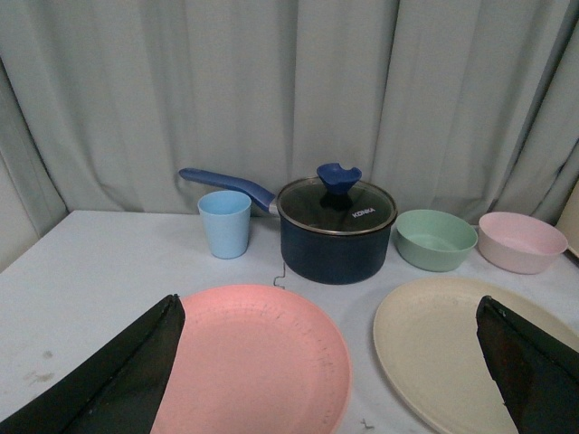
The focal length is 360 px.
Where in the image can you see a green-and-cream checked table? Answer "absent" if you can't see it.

absent

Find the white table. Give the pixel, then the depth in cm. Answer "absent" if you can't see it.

(x=90, y=261), 53.6 cm

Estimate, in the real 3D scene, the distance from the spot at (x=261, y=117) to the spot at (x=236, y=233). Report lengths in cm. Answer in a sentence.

The direct distance between the spot at (x=261, y=117) and the spot at (x=236, y=233) works out to 17.4 cm.

